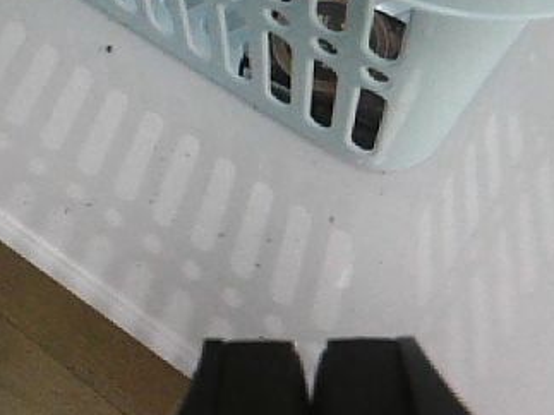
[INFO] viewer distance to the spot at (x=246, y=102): 37.1 centimeters.
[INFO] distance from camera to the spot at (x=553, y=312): 34.2 centimeters.
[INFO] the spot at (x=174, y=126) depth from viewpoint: 36.7 centimeters.
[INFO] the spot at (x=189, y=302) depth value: 33.8 centimeters.
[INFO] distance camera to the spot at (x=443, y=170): 36.3 centimeters.
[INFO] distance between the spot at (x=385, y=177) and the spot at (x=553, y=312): 8.8 centimeters.
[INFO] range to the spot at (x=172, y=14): 32.9 centimeters.
